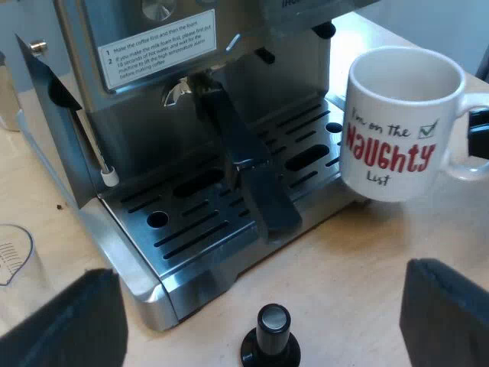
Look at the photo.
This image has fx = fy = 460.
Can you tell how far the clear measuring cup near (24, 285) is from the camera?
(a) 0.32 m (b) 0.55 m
(a)
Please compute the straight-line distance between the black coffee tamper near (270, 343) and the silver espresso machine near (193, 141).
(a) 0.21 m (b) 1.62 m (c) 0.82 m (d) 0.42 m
(a)
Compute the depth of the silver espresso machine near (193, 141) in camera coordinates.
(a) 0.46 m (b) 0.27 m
(a)
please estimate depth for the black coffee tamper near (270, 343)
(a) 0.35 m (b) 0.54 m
(a)
